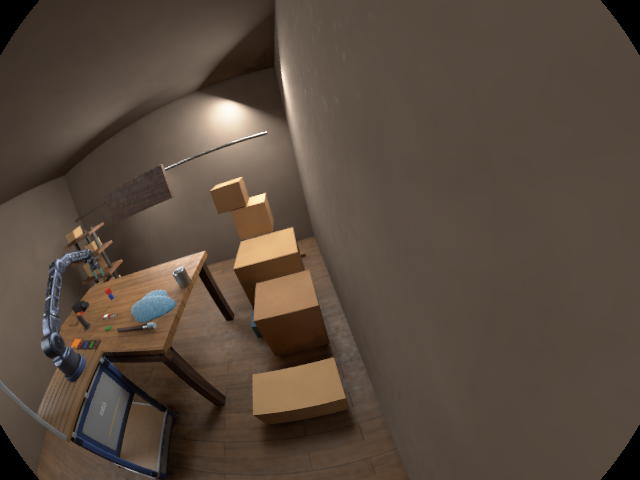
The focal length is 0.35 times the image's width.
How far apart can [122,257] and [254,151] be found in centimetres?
290.3

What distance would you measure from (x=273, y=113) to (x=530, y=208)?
9.288 ft

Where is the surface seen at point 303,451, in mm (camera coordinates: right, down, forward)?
(-97, 1245, 887)

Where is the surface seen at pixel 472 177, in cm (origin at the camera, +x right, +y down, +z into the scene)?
(14.7, -6.0, 17.4)

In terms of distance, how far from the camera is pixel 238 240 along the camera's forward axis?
3040mm

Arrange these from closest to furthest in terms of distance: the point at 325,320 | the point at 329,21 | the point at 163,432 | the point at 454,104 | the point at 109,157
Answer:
the point at 454,104 < the point at 329,21 < the point at 163,432 < the point at 325,320 < the point at 109,157

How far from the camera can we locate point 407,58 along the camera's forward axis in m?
0.19

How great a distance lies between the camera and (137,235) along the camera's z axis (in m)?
2.65

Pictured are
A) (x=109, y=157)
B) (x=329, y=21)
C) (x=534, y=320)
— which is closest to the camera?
(x=534, y=320)

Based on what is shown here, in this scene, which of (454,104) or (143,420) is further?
(143,420)

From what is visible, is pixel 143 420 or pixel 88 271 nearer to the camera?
pixel 143 420

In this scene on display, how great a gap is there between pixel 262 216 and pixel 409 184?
1.94 meters

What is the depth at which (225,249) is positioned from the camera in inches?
120.48

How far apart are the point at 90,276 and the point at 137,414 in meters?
2.37

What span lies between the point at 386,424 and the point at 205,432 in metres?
1.22

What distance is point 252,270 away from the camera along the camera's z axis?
5.718 feet

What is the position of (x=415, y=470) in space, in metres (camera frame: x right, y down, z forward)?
(0.398, 0.960, 0.502)

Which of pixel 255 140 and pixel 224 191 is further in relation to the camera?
pixel 255 140

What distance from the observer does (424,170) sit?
0.25m

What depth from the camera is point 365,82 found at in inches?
12.34

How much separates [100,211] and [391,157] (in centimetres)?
415.4

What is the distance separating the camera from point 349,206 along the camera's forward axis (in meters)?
0.70

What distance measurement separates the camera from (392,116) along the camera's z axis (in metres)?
0.28
